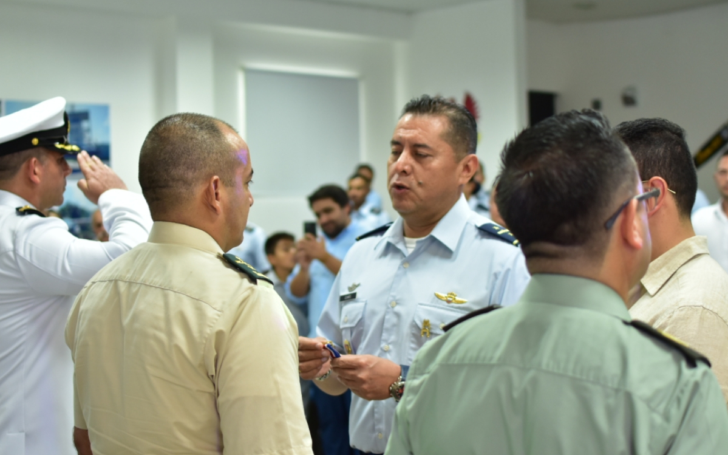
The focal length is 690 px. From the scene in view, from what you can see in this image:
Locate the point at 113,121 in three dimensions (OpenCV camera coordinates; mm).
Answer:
(-2432, -1025, 6665)

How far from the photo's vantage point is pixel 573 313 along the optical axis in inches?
38.2

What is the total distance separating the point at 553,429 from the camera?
931 millimetres

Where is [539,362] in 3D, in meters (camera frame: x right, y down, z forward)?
(0.24, 0.19, 0.96)

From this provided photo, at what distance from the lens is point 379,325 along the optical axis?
6.48 ft

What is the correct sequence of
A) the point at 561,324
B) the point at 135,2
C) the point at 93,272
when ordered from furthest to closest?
the point at 135,2 → the point at 93,272 → the point at 561,324

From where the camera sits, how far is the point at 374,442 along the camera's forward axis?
1912mm

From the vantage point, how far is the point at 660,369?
910mm

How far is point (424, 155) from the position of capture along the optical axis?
2018 millimetres

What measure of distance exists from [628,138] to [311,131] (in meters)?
6.64

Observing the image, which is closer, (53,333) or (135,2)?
(53,333)

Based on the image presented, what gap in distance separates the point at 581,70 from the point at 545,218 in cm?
880

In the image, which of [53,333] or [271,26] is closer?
[53,333]

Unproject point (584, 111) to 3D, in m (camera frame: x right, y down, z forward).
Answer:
(0.36, -0.19, 1.14)

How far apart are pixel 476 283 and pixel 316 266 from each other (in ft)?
9.14

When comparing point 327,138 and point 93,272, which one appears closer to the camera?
point 93,272

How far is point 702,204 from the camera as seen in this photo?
6.75 metres

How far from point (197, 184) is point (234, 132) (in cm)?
16

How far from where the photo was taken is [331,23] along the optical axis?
25.2 feet

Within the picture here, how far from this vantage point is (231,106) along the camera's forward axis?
7.43 meters

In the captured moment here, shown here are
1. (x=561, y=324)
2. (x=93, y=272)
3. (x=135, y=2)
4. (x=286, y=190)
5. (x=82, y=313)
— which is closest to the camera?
(x=561, y=324)

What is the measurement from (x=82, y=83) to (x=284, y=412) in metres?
6.04

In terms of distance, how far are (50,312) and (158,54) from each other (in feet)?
18.0
